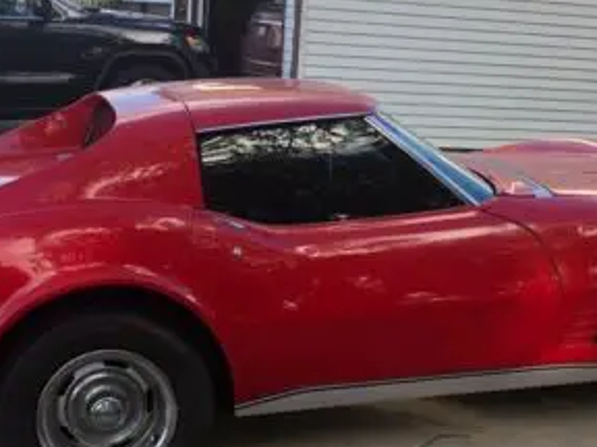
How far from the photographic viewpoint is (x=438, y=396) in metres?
4.50

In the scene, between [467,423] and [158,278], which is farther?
[467,423]

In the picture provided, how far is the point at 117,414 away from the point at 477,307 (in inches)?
51.9

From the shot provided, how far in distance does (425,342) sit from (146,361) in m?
1.00

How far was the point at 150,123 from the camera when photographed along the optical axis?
161 inches

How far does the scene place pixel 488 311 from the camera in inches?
162

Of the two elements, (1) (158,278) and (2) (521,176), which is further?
(2) (521,176)

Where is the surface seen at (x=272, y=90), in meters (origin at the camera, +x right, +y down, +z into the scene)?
(-0.10, -0.51, 4.49)

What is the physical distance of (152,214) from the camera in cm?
381

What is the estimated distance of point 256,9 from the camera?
51.6 feet

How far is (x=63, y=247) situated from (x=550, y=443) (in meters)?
2.04

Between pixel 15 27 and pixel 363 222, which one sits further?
pixel 15 27

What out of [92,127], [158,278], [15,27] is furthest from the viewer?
[15,27]

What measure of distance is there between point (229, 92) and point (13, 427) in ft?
5.10

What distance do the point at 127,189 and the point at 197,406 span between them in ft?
2.52

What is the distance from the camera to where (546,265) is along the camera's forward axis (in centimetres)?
416

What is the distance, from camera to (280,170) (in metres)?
4.09

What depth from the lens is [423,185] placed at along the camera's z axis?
4.21m

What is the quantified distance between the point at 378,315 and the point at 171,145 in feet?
3.04

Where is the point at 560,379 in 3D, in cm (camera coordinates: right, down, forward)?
(98, 59, 429)

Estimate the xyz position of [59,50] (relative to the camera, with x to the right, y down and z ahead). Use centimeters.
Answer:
(-232, -167, 1133)

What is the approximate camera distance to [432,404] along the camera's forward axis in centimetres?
481

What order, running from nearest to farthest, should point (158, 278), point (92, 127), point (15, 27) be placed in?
point (158, 278) < point (92, 127) < point (15, 27)
